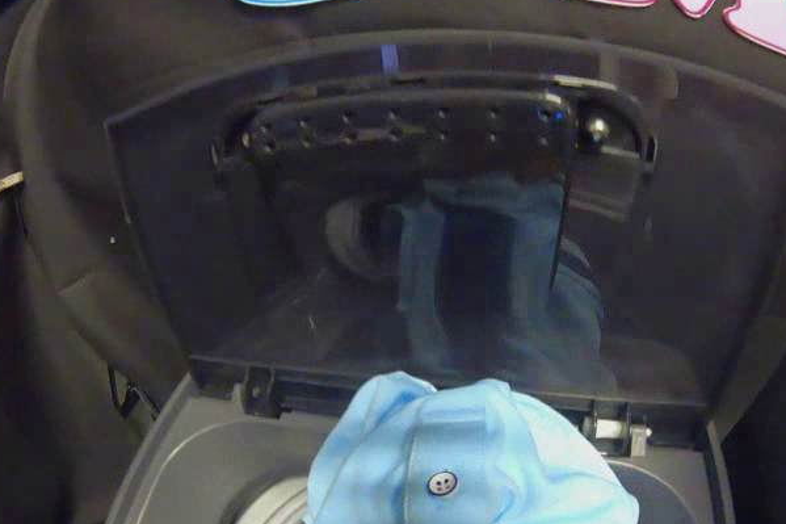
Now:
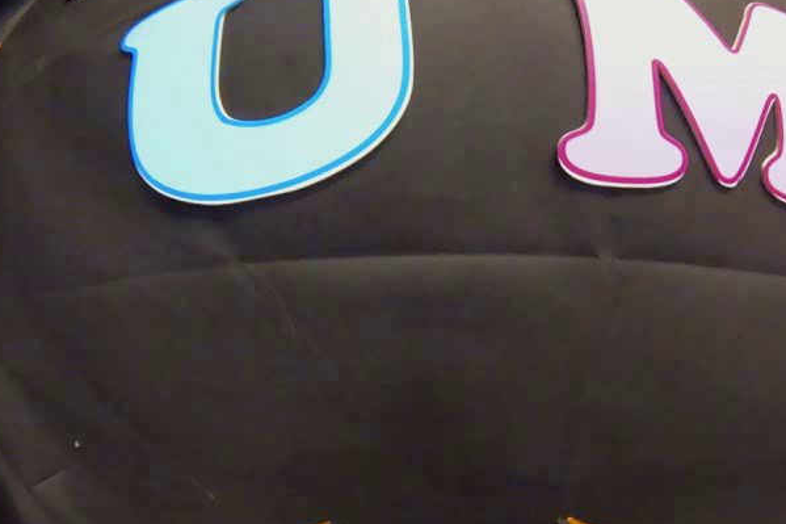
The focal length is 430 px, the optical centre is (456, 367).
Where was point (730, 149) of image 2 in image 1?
out of view
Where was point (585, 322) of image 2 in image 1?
hidden
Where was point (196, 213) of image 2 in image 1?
[275, 12]
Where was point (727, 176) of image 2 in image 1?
[691, 10]
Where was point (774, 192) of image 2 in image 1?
[736, 28]
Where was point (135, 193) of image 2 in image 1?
[222, 7]
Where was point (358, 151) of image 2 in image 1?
out of view
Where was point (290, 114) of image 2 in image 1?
out of view
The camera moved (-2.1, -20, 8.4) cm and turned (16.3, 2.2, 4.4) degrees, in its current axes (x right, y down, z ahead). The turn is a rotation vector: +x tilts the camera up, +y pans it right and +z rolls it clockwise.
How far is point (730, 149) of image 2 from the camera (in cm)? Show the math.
Match in image 1: out of view, so can't triangulate
Depth ~ 27.9 cm
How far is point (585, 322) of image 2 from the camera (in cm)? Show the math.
Match in image 1: hidden, so can't triangulate
Depth ~ 37.1 cm
